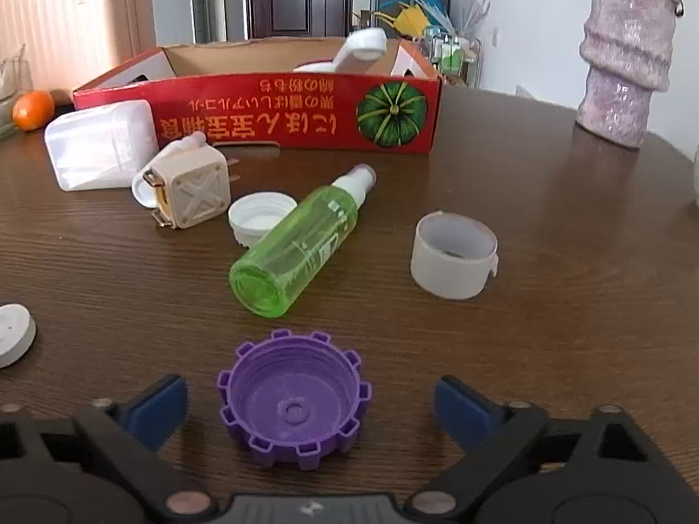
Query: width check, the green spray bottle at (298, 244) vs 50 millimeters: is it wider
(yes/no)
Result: no
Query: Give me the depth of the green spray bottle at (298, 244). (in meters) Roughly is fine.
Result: 0.20 meters
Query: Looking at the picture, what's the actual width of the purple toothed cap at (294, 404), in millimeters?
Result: 52 millimeters
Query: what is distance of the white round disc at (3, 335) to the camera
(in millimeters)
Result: 173 millimeters
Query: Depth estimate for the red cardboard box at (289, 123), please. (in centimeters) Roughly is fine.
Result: 33 centimeters
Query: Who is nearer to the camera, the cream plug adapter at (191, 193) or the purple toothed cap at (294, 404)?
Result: the purple toothed cap
